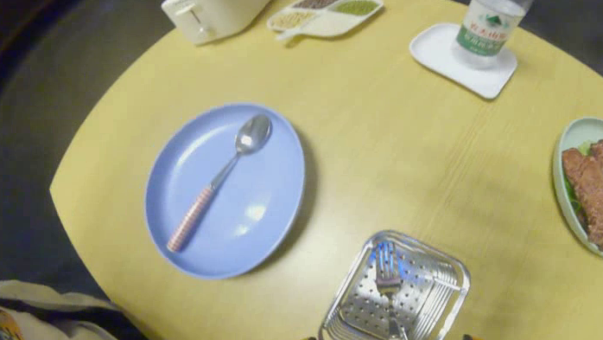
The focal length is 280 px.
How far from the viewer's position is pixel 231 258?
0.289 meters

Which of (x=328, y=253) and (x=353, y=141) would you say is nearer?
(x=328, y=253)

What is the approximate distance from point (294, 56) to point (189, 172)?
0.725 ft

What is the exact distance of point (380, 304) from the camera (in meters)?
0.235

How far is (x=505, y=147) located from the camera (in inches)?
10.16

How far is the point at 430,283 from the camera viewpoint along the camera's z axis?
22.8 cm

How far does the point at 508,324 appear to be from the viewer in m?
0.187

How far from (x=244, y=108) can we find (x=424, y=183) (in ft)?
0.736

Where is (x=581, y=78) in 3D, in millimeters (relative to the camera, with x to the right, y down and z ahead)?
(396, -212, 260)

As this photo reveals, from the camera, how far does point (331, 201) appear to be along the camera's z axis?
290mm

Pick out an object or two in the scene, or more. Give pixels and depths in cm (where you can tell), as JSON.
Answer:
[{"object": "fork", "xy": [397, 336]}, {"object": "spoon", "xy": [218, 181], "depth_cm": 32.6}, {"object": "white coaster", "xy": [442, 51], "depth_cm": 32.2}, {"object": "divided snack dish", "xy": [326, 13]}, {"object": "water bottle", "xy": [496, 11]}, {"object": "wire cutlery holder", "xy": [403, 301]}]

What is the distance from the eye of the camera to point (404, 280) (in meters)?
0.236

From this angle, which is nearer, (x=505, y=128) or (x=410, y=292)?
(x=410, y=292)

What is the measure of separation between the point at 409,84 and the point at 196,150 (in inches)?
10.87

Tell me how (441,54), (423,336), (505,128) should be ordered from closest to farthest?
(423,336) < (505,128) < (441,54)

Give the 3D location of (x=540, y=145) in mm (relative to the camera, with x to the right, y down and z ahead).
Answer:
(268, -52, 246)

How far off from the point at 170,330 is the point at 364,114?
401 mm

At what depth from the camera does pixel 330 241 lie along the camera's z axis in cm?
27.5
